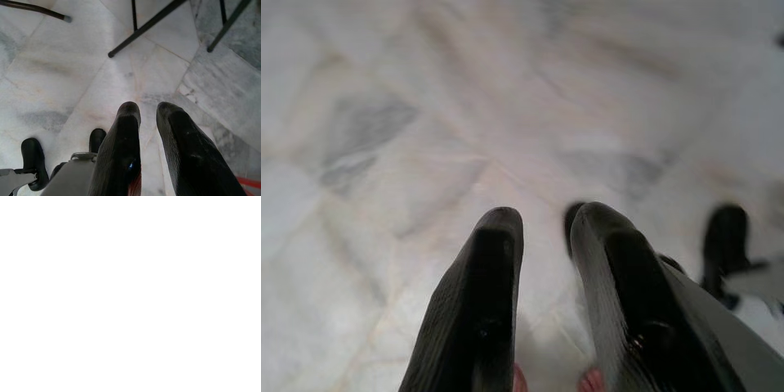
please estimate depth for the pale tiled floor at x=61, y=73
Round it. Write numbers in words.
Sixty-seven centimetres

In this picture, how far from the camera is pixel x=213, y=113? Round it. Write numbers in words.
Sixty-nine centimetres

I'd like the distance from the camera to pixel x=208, y=69. Round it. Write numbers in words.
Seventy centimetres

Compute the depth of pixel x=153, y=87 in camera coordinates. Round it. Write numbers in words.
Sixty-eight centimetres

Find the depth of pixel x=240, y=40. Round it. Write numbers in words.
Seventy-two centimetres

Please tell me the depth of pixel x=137, y=109 as seen from the camera. Round it. Write numbers in words.
Nine centimetres

